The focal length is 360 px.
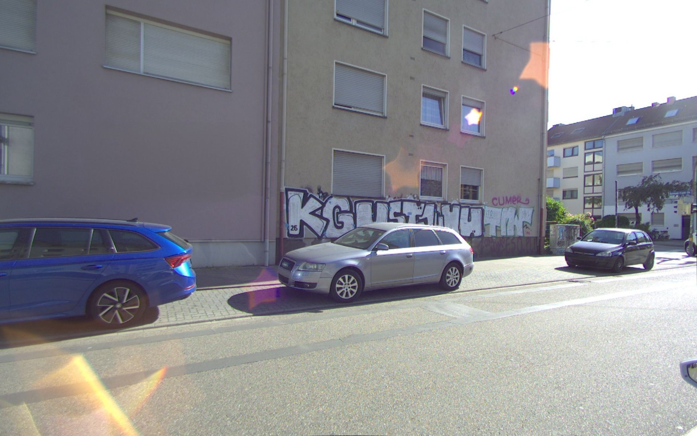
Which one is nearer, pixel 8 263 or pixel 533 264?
pixel 8 263

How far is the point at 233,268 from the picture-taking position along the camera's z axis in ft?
31.0

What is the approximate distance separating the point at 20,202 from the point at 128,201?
6.56ft

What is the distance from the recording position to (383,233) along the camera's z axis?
7515mm

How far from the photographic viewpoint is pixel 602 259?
12010 millimetres

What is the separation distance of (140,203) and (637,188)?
41.8 metres

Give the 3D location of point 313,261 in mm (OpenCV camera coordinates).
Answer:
(-700, 745, 6715)

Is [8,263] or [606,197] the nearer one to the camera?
[8,263]

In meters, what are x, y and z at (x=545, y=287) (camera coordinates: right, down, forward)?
(4.68, 1.54, 8.60)

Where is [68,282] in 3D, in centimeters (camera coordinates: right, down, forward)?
(-374, 78, 472)

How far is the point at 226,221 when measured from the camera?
32.6 feet

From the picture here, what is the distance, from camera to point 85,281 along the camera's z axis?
4.85 m

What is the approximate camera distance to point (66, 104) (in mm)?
8181

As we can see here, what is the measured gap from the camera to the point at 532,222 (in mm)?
17052

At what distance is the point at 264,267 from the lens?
9930 mm

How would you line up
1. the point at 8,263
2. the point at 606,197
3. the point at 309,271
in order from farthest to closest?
the point at 606,197, the point at 309,271, the point at 8,263

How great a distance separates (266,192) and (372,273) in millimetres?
4739

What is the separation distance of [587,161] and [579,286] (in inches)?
1802

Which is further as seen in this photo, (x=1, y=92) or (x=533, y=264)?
(x=533, y=264)

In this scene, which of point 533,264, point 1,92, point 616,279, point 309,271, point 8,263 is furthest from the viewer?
point 533,264

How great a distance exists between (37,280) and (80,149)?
495 centimetres

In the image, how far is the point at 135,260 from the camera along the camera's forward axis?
202 inches

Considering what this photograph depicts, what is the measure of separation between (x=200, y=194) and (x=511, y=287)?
8.21m
